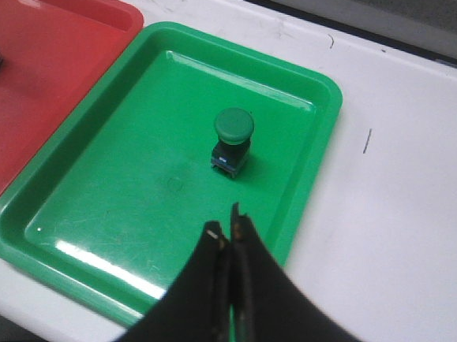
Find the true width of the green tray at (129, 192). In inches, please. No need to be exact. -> 10 in.
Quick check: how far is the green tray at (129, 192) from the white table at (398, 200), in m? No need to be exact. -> 0.28 m.
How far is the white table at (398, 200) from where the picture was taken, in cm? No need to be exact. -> 41 cm.
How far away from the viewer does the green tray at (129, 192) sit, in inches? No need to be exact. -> 16 in.
